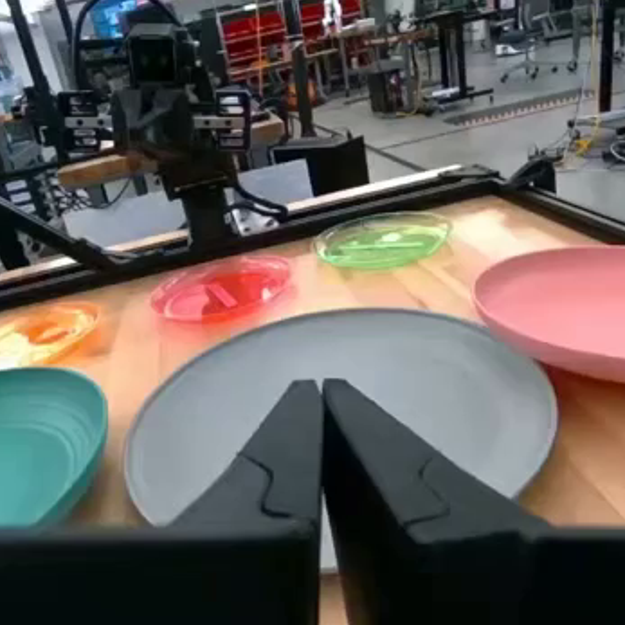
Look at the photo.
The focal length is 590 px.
### how far is the grey plate near <404, 379> off the gripper centerline, left or right?
Roughly 88 mm to the right.

### How far past the fingertips, in the pointing direction, is the grey plate near <404, 379>?
271 mm more.

